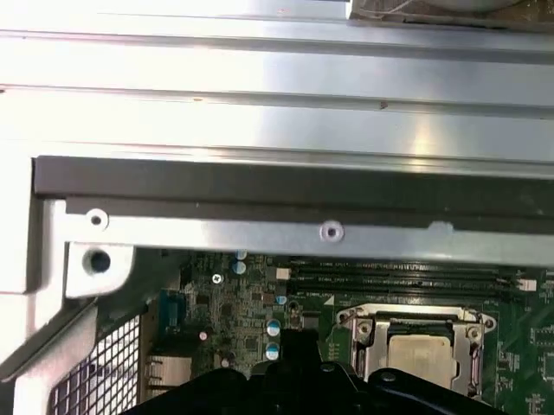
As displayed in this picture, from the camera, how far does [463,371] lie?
212 mm

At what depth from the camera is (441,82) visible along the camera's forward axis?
0.251 meters

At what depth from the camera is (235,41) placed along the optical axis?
0.249 meters

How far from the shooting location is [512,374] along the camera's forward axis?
8.62 inches

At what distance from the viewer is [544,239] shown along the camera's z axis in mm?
72

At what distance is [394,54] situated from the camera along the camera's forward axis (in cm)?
25.0

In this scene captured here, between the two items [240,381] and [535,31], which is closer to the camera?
[240,381]

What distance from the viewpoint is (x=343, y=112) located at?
0.252 metres

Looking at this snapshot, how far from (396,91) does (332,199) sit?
213mm

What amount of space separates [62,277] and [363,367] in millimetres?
191

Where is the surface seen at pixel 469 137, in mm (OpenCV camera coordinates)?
(144, -54, 252)

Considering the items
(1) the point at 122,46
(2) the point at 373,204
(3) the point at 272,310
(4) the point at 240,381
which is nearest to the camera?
(2) the point at 373,204

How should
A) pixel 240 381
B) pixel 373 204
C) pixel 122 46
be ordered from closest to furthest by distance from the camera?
pixel 373 204 → pixel 240 381 → pixel 122 46

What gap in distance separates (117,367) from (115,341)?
0.54 inches

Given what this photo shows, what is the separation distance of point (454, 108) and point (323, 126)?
0.098 metres

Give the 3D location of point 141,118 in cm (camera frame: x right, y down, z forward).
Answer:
(-9.7, -6.8, 24.9)

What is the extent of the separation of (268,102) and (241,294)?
0.452 feet

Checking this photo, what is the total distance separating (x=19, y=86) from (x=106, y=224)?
0.250 meters

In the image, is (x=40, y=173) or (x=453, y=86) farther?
(x=453, y=86)

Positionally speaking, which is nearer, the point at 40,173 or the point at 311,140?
the point at 40,173

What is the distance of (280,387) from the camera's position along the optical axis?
0.100m

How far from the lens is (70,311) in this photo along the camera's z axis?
8.2cm

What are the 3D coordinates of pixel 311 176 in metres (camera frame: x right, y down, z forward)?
(0.008, -0.007, 0.072)
